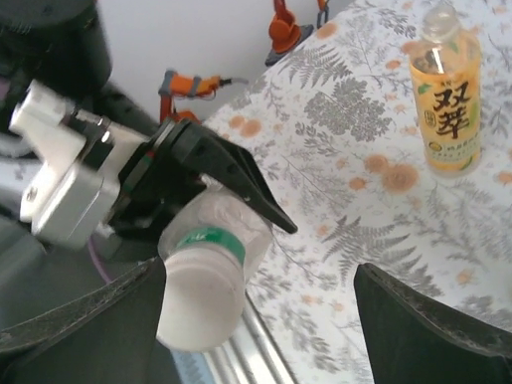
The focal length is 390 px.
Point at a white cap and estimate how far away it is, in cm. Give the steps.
Pixel: (203, 306)
Edge pixels: (197, 351), (207, 247)
Span in the image = √((207 − 197)² + (351 − 247)²) = 104 px
True span ≈ 4.4 cm
Distance = focal length × true span / span in the image = 390 × 4.4 / 104 = 16.5 cm
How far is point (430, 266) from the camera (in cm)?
44.5
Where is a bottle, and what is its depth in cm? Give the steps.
Pixel: (445, 58)
Edge pixels: (414, 90), (479, 90)
Span in the image = 479 − 414 = 65 px
True span ≈ 6.1 cm
Distance = focal length × true span / span in the image = 390 × 6.1 / 65 = 36.6 cm
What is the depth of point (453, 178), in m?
0.48
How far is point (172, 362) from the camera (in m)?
0.53
